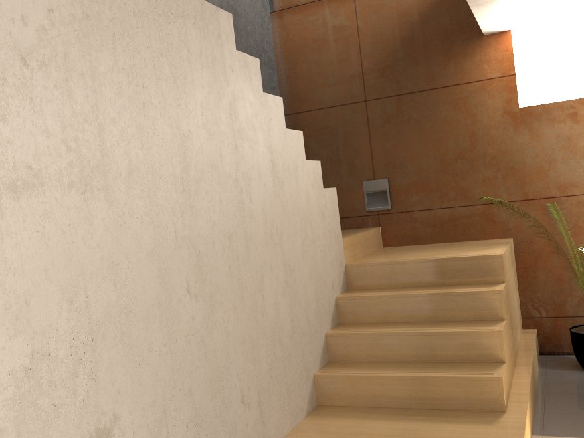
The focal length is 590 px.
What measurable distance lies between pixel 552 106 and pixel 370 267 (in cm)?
189

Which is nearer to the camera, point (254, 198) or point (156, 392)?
point (156, 392)

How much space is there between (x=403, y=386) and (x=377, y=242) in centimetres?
181

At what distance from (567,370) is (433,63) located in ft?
8.29

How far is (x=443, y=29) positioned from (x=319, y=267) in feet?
7.66

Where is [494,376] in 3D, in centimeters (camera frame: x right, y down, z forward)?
(104, 81, 306)

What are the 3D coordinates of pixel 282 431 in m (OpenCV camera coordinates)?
(-0.05, 1.08, 3.04)

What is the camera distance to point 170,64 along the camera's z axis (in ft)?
7.96

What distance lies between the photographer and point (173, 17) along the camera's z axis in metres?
2.48

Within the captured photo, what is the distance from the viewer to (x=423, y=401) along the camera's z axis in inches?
126

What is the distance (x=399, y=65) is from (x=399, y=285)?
6.37 feet

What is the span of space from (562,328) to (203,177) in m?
3.29

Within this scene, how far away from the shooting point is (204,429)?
2416 millimetres

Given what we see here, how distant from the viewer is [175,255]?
2.34 m

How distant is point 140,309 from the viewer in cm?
212

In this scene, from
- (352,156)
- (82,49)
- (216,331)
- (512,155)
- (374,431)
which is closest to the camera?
(82,49)

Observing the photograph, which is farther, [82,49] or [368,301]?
[368,301]

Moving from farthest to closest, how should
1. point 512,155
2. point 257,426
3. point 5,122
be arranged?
point 512,155
point 257,426
point 5,122

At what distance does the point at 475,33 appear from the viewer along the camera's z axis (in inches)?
182

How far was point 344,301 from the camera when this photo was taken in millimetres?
3888

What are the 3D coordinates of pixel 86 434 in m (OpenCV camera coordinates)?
(-0.63, 0.66, 1.84)

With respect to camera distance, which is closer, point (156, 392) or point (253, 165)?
point (156, 392)

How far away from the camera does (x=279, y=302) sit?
3140 mm
